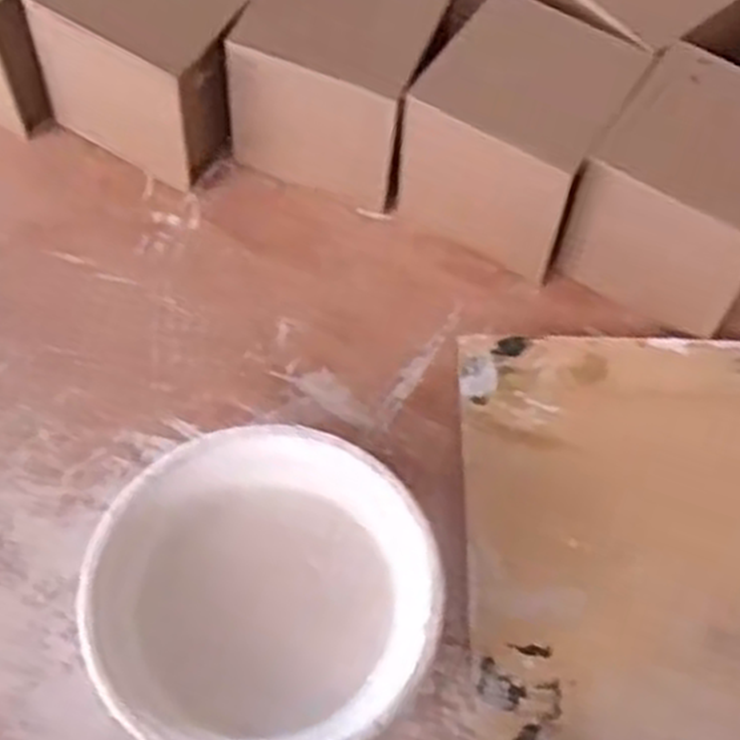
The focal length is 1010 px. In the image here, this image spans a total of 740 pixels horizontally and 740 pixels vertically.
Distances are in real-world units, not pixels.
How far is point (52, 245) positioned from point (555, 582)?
0.375 m

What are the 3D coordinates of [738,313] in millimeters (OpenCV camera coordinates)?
(236, -36, 643)

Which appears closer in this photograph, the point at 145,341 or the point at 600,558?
the point at 600,558

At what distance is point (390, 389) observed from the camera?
2.010 feet

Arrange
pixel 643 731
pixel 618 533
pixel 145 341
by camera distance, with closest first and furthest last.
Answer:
pixel 643 731 → pixel 618 533 → pixel 145 341

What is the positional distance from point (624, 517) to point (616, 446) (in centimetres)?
4.2

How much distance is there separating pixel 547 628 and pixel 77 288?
1.159 ft

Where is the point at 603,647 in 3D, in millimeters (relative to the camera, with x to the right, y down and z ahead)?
(125, 148, 533)

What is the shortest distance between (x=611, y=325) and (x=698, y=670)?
21.6cm

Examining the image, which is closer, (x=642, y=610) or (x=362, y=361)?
(x=642, y=610)

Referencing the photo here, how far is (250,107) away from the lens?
637 millimetres

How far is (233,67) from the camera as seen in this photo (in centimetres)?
60.7

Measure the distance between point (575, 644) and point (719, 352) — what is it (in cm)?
20.7

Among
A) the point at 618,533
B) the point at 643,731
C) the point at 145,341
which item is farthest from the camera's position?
the point at 145,341

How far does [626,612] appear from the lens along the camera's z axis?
541mm

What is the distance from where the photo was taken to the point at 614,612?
54.1cm

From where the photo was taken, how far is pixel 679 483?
575 millimetres

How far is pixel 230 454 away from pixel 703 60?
35.6 cm

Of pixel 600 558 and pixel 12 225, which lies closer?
pixel 600 558

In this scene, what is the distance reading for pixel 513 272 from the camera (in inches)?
25.42

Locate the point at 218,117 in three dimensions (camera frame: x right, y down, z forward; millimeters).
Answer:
(-97, -162, 653)

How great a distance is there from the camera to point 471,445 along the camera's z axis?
58.5 centimetres

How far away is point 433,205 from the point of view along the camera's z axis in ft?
2.124
